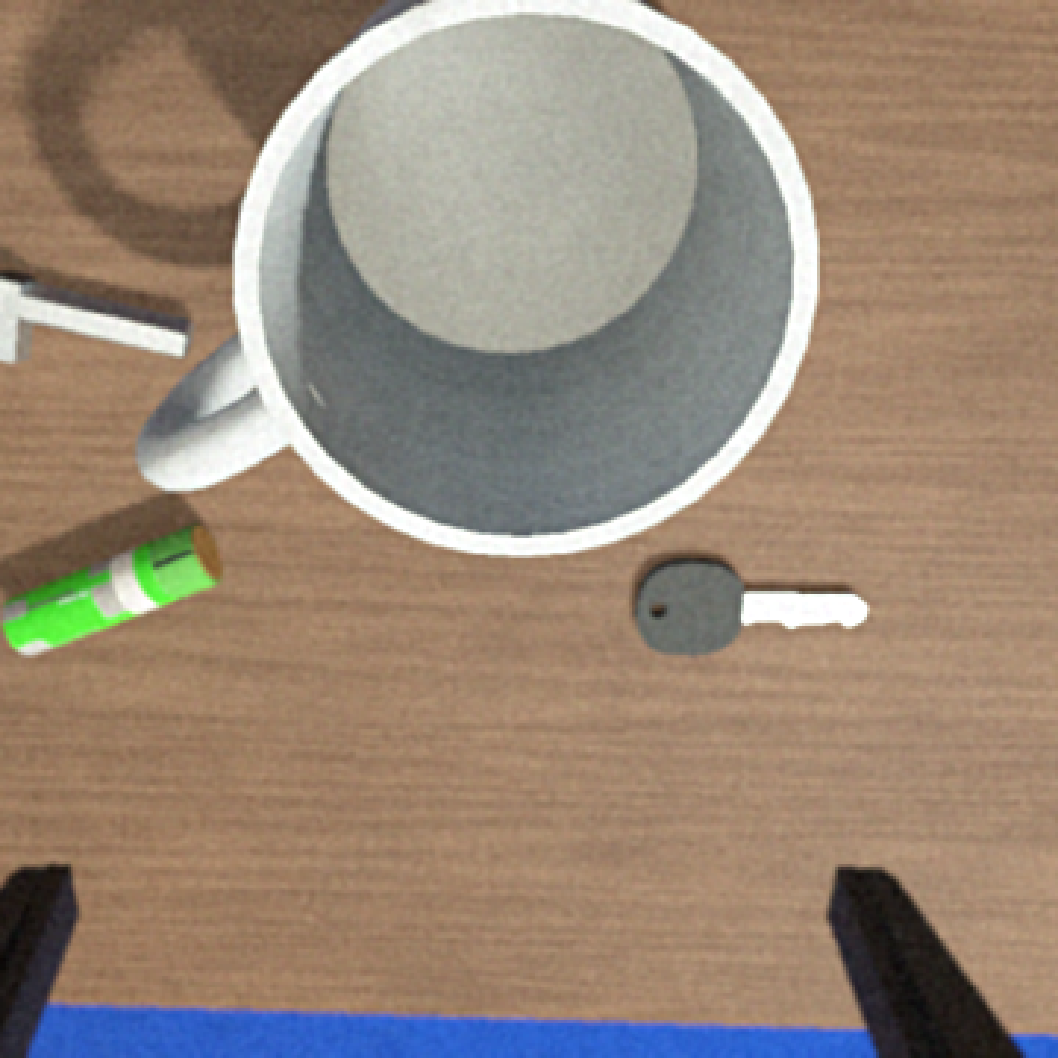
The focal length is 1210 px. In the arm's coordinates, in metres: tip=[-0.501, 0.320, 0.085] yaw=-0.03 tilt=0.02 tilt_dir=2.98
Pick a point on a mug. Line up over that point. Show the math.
Mug: at (509, 277)
Going straight down, the gripper lands at: (470, 304)
Gap right in the image ≈ 0.008 m
Gap up in the image ≈ 0.005 m
Image right, in the arm's axes = (cos(yaw), sin(yaw)) = (cos(-0.03), sin(-0.03)) = (1.000, -0.030)
Image up, in the arm's axes = (-sin(yaw), cos(yaw)) = (0.030, 1.000)
Move = gap right * image right + gap up * image up = 0.008 * (1.000, -0.030) + 0.005 * (0.030, 1.000) = (0.008, 0.005) m
Target = tip + move = (-0.501, 0.320) + (0.008, 0.005) = (-0.493, 0.325) m
Length of the move = sqrt(0.008^2 + 0.005^2) = 0.009 m
Lined up before the move (within 0.02 m)? 0.009 < 0.02, so yes
